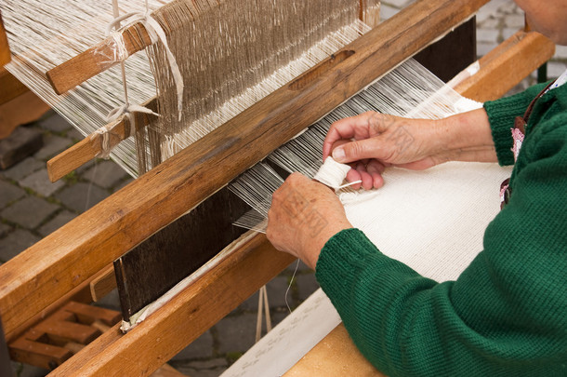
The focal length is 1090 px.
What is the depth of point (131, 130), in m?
1.376
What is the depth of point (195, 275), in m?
1.392
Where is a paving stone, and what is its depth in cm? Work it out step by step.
Position in the image: (81, 196)
Opposite edges: (56, 197), (108, 194)
Apparent span = √((108 - 56)² + (197 - 194)²) = 52 px
Physical span ≈ 11.0 cm
Distance from the camera = focal length × physical span / apparent span = 1090 × 11.0 / 52 = 230.6 cm
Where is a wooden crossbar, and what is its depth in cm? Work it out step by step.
Position in the image: (248, 277)
Opposite edges: (51, 374), (553, 50)
Apparent span = √((553 - 51)² + (374 - 50)²) = 597 px
Physical span ≈ 75.3 cm
Distance from the camera = focal length × physical span / apparent span = 1090 × 75.3 / 597 = 137.5 cm
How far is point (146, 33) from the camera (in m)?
1.272
